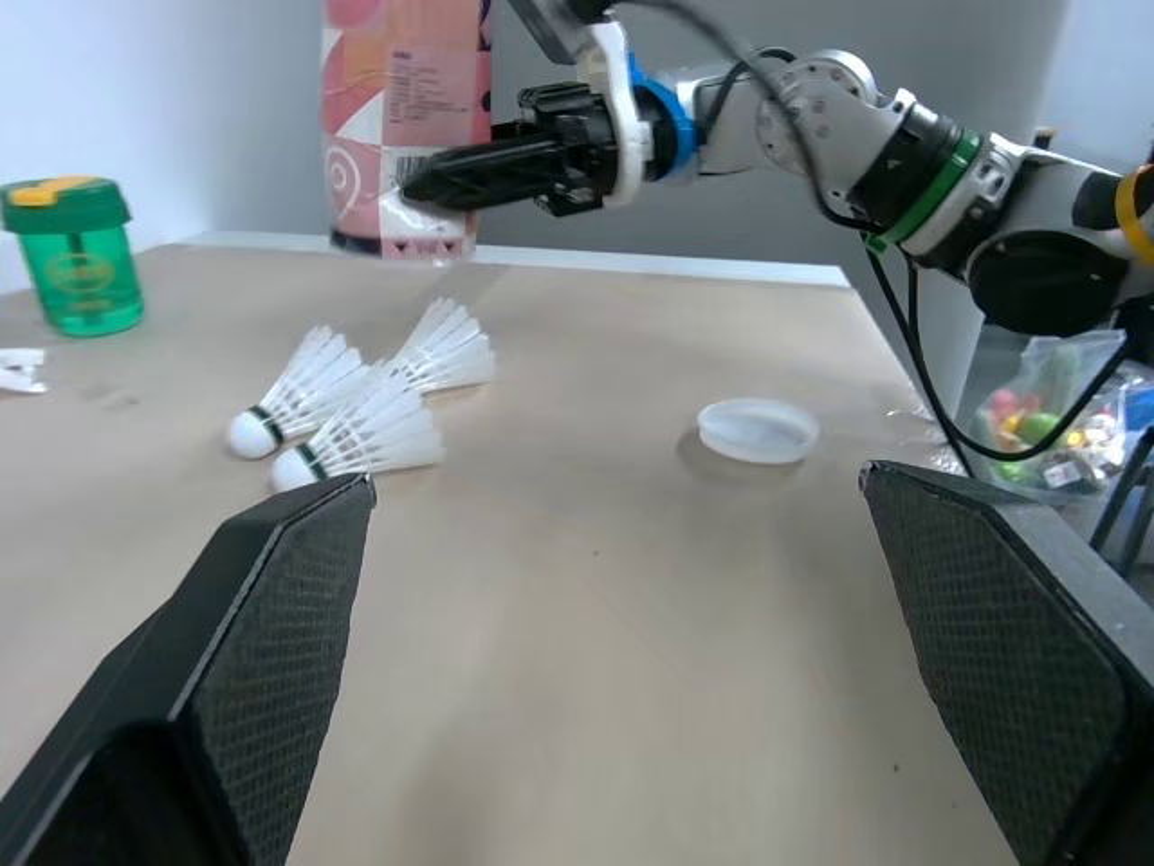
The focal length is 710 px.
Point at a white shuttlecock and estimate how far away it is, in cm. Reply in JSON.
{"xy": [327, 370], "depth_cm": 37.6}
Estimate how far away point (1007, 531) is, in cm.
7.1
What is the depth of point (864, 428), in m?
0.41
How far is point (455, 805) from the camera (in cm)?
19.2
